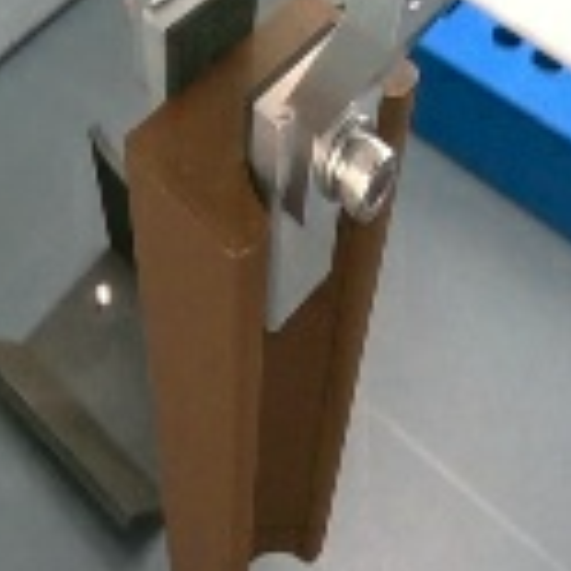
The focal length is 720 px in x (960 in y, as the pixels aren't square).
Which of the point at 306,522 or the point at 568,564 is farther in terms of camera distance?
the point at 568,564

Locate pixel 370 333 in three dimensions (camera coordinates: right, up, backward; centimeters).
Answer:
(4.7, -2.1, -40.9)

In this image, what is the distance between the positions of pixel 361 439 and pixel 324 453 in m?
0.170

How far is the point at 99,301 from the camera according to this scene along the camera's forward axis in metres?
0.402

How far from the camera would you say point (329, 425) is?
0.202 metres

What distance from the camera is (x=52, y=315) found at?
1.314ft

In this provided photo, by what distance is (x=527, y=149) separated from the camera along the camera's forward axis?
437 millimetres

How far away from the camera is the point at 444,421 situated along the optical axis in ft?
1.255

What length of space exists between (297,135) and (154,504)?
0.247 meters

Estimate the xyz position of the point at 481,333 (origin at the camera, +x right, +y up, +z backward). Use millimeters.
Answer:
(107, -21, -411)

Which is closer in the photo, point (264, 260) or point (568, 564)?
point (264, 260)

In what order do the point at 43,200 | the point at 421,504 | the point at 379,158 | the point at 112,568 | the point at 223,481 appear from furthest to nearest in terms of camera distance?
the point at 43,200 → the point at 421,504 → the point at 112,568 → the point at 223,481 → the point at 379,158

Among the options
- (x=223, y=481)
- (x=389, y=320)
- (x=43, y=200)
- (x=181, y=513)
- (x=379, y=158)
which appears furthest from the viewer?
(x=43, y=200)

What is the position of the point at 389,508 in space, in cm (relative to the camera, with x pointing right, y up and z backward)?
(5.1, -8.3, -35.7)

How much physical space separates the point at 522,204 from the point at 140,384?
0.245 meters

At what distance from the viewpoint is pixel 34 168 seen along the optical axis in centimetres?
46.9

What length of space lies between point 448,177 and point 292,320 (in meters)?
0.316

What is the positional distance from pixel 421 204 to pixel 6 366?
0.257m

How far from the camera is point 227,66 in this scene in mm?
137

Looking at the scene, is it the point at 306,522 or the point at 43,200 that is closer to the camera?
the point at 306,522

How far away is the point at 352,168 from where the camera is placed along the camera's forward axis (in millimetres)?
116

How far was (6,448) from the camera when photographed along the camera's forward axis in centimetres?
36.6

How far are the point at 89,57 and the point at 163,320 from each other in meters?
0.418
